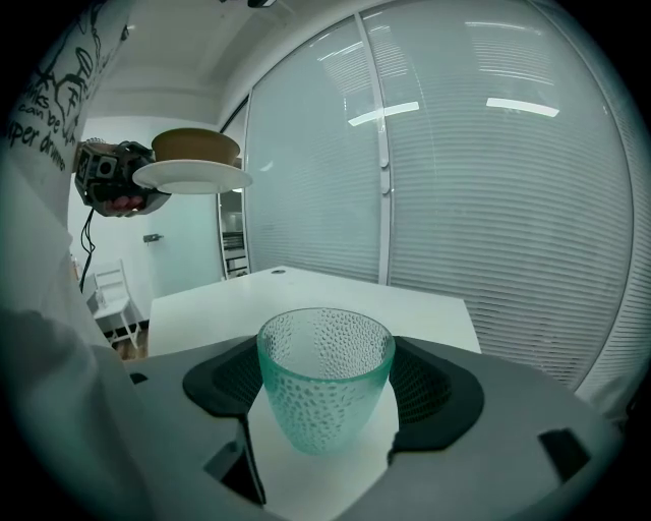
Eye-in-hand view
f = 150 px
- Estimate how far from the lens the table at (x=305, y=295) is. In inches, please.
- about 17.7 inches
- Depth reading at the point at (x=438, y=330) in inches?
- about 9.8 inches
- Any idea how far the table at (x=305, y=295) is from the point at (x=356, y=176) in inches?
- about 19.8 inches
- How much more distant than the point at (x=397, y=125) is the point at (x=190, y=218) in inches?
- about 39.8 inches
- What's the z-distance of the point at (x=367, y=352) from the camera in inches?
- about 3.6 inches
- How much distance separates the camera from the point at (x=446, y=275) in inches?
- about 17.3 inches
